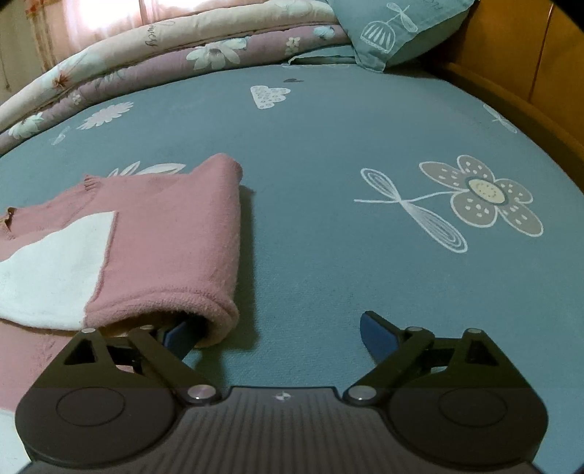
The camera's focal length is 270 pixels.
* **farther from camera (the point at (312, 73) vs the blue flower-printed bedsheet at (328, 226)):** the point at (312, 73)
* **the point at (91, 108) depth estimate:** 55.0 centimeters
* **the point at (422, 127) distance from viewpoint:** 31.0 centimeters
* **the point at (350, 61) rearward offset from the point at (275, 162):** 34.0 centimeters
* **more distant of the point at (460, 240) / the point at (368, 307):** the point at (460, 240)
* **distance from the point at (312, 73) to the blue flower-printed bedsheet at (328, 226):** 47.9 centimeters
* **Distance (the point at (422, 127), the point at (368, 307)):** 29.5 centimeters
